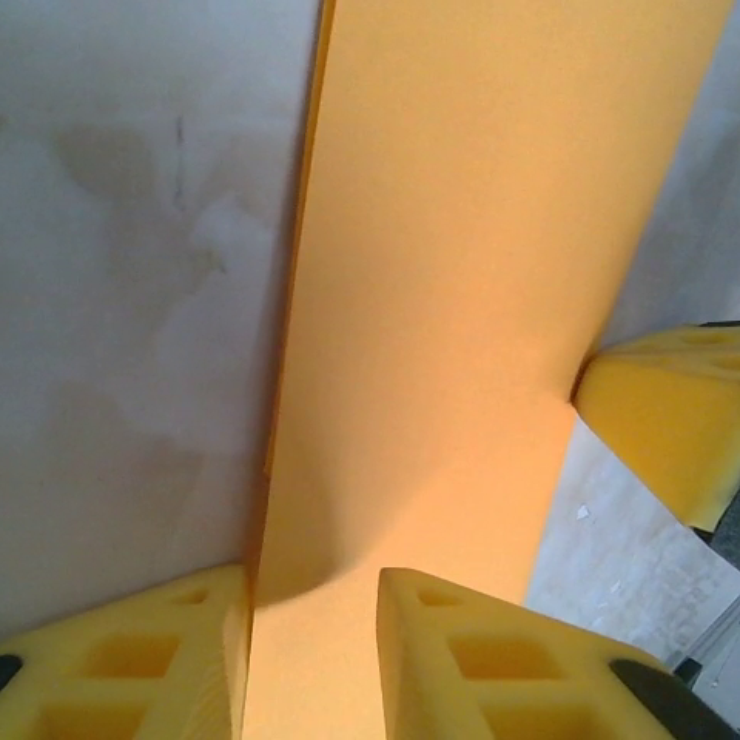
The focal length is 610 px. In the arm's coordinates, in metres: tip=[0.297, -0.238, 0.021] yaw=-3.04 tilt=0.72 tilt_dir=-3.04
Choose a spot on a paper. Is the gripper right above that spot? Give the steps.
Paper: at (474, 309)
Spot straight below the gripper: (286, 573)
Gap right in the picture ≈ 0.041 m
Gap up in the picture ≈ 0.037 m
Picture right, in the arm's axes = (cos(yaw), sin(yaw)) = (cos(-3.04), sin(-3.04)) = (-0.995, -0.101)
Picture up, in the arm's axes = (-sin(yaw), cos(yaw)) = (0.101, -0.995)
Move = gap right × picture right + gap up × picture up = 0.041 × (-0.995, -0.101) + 0.037 × (0.101, -0.995) = (-0.037, -0.041) m
New position = tip + move = (0.297, -0.238) + (-0.037, -0.041) = (0.260, -0.279) m
Distance to move = √((-0.037)² + (-0.041)²) = 0.055 m
Lined up (within 0.02 m)? 0.055 ≥ 0.02, so no
